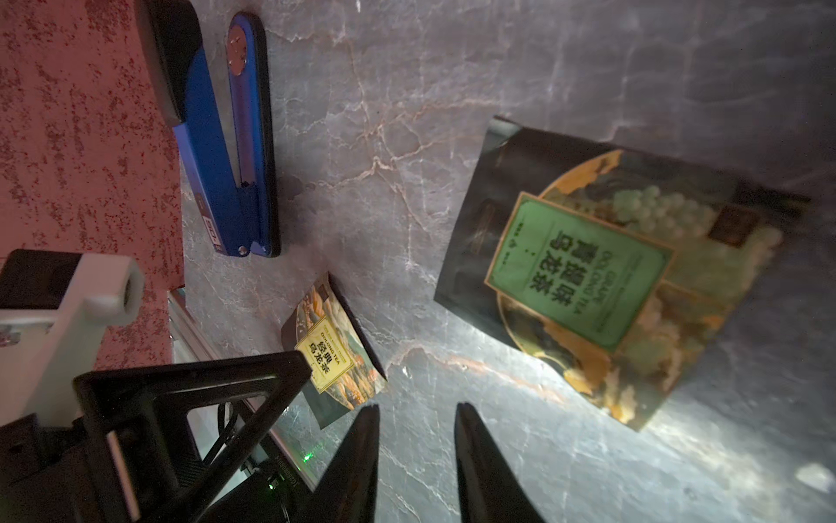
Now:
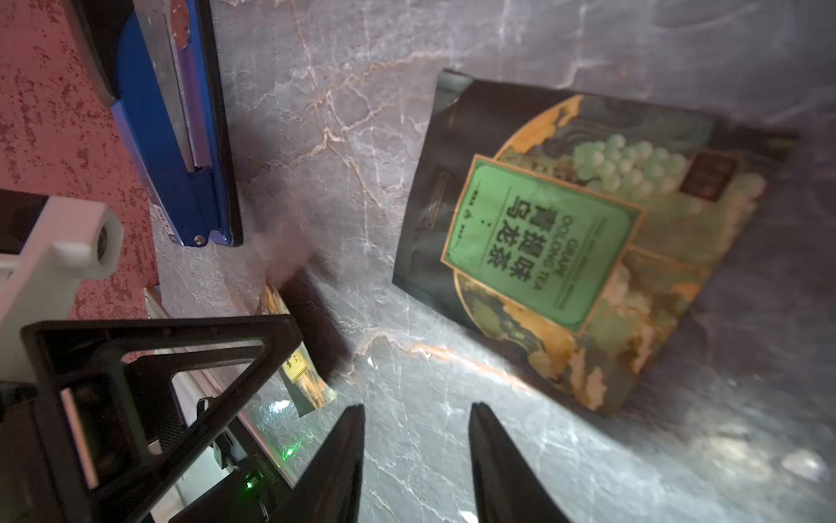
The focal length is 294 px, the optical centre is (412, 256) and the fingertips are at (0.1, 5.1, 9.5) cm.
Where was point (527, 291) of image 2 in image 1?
[567, 314]
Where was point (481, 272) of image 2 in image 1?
[524, 295]
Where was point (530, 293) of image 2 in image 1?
[570, 316]
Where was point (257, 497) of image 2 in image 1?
[278, 500]
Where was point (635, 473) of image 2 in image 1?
[661, 482]
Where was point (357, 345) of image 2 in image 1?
[393, 355]
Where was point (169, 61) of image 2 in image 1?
[225, 86]
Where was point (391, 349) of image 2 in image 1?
[427, 360]
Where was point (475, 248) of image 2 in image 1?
[518, 273]
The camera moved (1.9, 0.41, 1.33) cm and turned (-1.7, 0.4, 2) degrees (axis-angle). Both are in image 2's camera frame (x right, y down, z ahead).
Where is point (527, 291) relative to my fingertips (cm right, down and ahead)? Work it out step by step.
Match in image 1: (567, 314)
Lens distortion: small
Corrected for the turn = (567, 314) rotated by (1.7, -0.4, -2) degrees = (565, 299)
Parallax in x = 565 - 527 = 38 px
Pixels from centre = 565 - 412 = 153 px
Depth = (focal length · move right - pixels from centre · move ahead) / parallax = (294 · 1.9 - 153 · 1.33) / 38 = (558.6 - 203.49) / 38 = 355.11 / 38 = 9.3 cm
Right of the camera = (x - centre x) · depth / focal length = (527 - 412) · 9.3 / 294 = 3.6 cm
Down from the camera = (y - centre y) · depth / focal length = (291 - 256) · 9.3 / 294 = 1.1 cm
Offset = (right, down, depth) - fingertips = (3.6, 1.1, 9.3) - (0.1, 5.1, 9.5) = (3.5, -4.0, -0.2) cm
Would the fingertips close on that exact spot? no
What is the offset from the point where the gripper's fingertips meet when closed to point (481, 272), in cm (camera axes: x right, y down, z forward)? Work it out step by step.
Match in image 1: (524, 295)
Lens distortion: small
Corrected for the turn = (524, 295) rotated by (1.7, -0.4, -2) degrees = (522, 282)
Parallax in x = 522 - 481 = 41 px
Pixels from centre = 522 - 412 = 110 px
Depth = (focal length · move right - pixels from centre · move ahead) / parallax = (294 · 1.9 - 110 · 1.33) / 41 = (558.6 - 146.3) / 41 = 412.3 / 41 = 10.1 cm
Right of the camera = (x - centre x) · depth / focal length = (481 - 412) · 10.1 / 294 = 2.4 cm
Down from the camera = (y - centre y) · depth / focal length = (272 - 256) · 10.1 / 294 = 0.5 cm
Offset = (right, down, depth) - fingertips = (2.4, 0.5, 10.1) - (0.1, 5.1, 9.5) = (2.3, -4.6, 0.6) cm
Would the fingertips close on that exact spot? no
